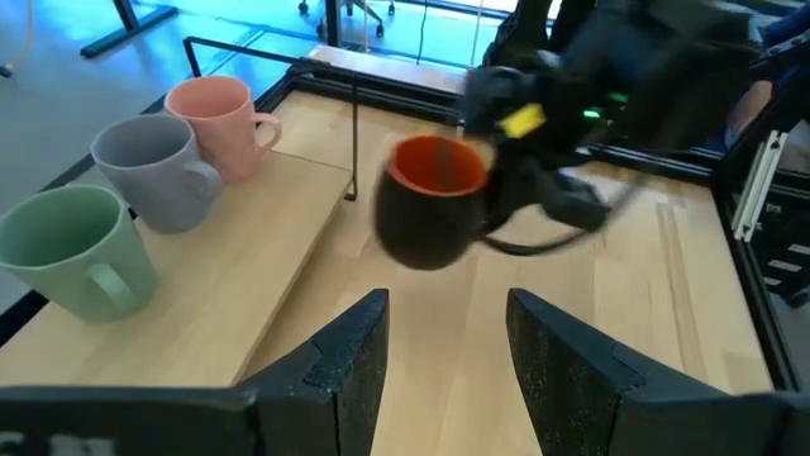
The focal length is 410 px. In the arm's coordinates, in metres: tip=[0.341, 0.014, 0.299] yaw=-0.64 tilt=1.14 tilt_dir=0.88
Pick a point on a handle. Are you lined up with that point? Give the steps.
Handle: at (103, 272)
Where the gripper would land if it went straight down: below the image
Error right in the image ≈ -0.237 m
Error up in the image ≈ 0.141 m
Image right, in the arm's axes = (cos(yaw), sin(yaw)) = (cos(-0.64), sin(-0.64)) = (0.802, -0.597)
Image up, in the arm's axes = (-sin(yaw), cos(yaw)) = (0.597, 0.802)
Move = error right × image right + error up × image up = -0.237 × (0.802, -0.597) + 0.141 × (0.597, 0.802) = (-0.106, 0.255) m
Goal = tip + move = (0.341, 0.014) + (-0.106, 0.255) = (0.235, 0.269) m
Distance to move = √((-0.106)² + 0.255²) = 0.276 m
Lined up (within 0.02 m)? 0.276 ≥ 0.02, so no
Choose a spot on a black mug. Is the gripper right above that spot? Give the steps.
Black mug: at (428, 202)
Where the gripper would land if it went straight down: below the image
Error right in the image ≈ 0.017 m
Error up in the image ≈ 0.188 m
Image right, in the arm's axes = (cos(yaw), sin(yaw)) = (cos(-0.64), sin(-0.64)) = (0.802, -0.597)
Image up, in the arm's axes = (-sin(yaw), cos(yaw)) = (0.597, 0.802)
Move = error right × image right + error up × image up = 0.017 × (0.802, -0.597) + 0.188 × (0.597, 0.802) = (0.126, 0.141) m
Goal = tip + move = (0.341, 0.014) + (0.126, 0.141) = (0.467, 0.155) m
Distance to move = √(0.126² + 0.141²) = 0.189 m
Lined up (within 0.02 m)? 0.189 ≥ 0.02, so no
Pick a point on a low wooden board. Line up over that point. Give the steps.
Low wooden board: at (225, 265)
Where the gripper would land if it went straight down: below the image
Error right in the image ≈ -0.177 m
Error up in the image ≈ 0.213 m
Image right, in the arm's axes = (cos(yaw), sin(yaw)) = (cos(-0.64), sin(-0.64)) = (0.802, -0.597)
Image up, in the arm's axes = (-sin(yaw), cos(yaw)) = (0.597, 0.802)
Move = error right × image right + error up × image up = -0.177 × (0.802, -0.597) + 0.213 × (0.597, 0.802) = (-0.015, 0.276) m
Goal = tip + move = (0.341, 0.014) + (-0.015, 0.276) = (0.326, 0.290) m
Distance to move = √((-0.015)² + 0.276²) = 0.276 m
Lined up already (within 0.02 m)? 0.276 ≥ 0.02, so no
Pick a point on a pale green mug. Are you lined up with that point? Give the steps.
Pale green mug: at (71, 245)
Where the gripper would land if it went straight down: below the image
Error right in the image ≈ -0.294 m
Error up in the image ≈ 0.184 m
Image right, in the arm's axes = (cos(yaw), sin(yaw)) = (cos(-0.64), sin(-0.64)) = (0.802, -0.597)
Image up, in the arm's axes = (-sin(yaw), cos(yaw)) = (0.597, 0.802)
Move = error right × image right + error up × image up = -0.294 × (0.802, -0.597) + 0.184 × (0.597, 0.802) = (-0.126, 0.323) m
Goal = tip + move = (0.341, 0.014) + (-0.126, 0.323) = (0.215, 0.337) m
Distance to move = √((-0.126)² + 0.323²) = 0.347 m
Lined up (within 0.02 m)? 0.347 ≥ 0.02, so no
